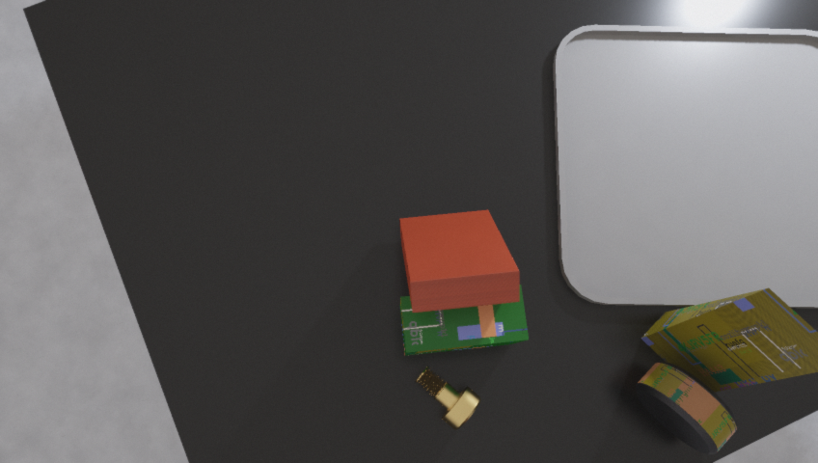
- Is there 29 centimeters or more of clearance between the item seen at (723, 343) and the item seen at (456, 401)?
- no
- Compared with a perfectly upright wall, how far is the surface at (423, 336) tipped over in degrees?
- 90°
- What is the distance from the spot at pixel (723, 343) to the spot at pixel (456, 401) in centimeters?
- 23 centimeters
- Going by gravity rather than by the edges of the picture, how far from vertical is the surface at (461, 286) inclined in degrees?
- 55°
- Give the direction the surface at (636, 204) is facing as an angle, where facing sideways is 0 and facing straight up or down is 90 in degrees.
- 90°
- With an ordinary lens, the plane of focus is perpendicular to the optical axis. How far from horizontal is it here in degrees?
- 12°
